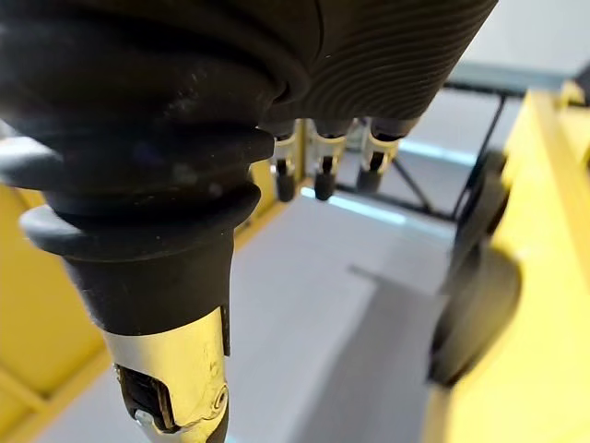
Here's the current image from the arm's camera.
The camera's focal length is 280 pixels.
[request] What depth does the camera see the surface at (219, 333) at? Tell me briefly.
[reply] Around 3.0 inches.
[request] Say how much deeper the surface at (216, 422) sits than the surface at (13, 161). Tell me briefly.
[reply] Looks like 1.7 inches.
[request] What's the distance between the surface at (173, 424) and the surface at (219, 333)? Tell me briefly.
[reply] I'd say 1.2 inches.
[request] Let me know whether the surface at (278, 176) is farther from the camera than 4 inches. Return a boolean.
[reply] True
